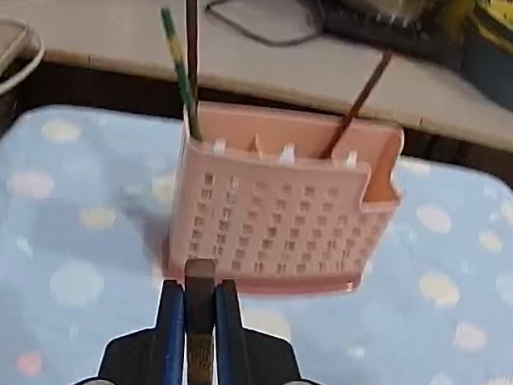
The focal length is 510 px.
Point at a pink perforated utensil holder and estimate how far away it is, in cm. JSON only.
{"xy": [282, 226], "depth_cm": 39.1}
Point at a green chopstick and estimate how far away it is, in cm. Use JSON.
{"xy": [176, 55], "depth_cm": 36.4}
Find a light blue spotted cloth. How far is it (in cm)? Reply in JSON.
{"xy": [462, 320], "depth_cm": 43.6}
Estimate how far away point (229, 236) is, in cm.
39.7
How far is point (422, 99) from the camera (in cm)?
74.0
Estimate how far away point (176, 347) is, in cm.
9.8
